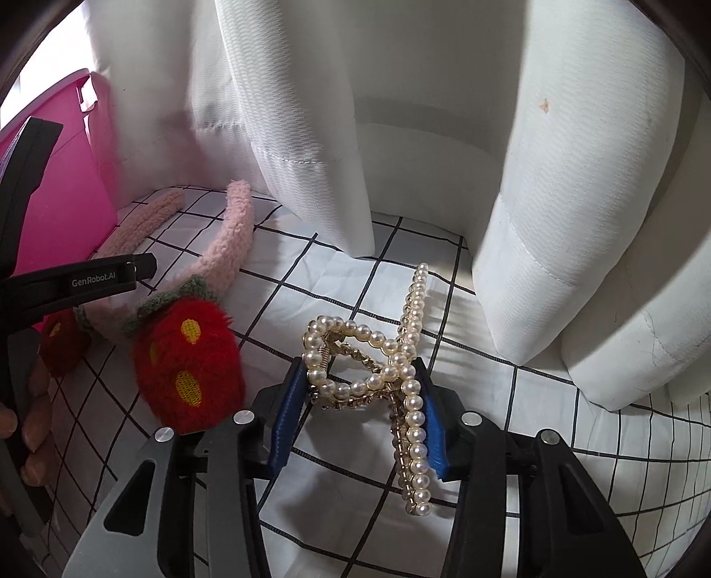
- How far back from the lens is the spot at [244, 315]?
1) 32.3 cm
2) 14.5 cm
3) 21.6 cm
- 2)
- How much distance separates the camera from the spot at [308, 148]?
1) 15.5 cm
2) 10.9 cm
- 2)
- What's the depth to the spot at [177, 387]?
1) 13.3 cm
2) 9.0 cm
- 2)
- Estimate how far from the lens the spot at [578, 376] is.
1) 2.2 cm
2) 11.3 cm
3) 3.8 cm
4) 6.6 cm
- 2)
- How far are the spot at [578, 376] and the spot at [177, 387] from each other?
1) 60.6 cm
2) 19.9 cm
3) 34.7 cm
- 2)
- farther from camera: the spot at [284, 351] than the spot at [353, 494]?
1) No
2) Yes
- 2)
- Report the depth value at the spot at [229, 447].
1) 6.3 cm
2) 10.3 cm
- 1)
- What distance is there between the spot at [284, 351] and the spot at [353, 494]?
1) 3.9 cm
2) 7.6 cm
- 2)
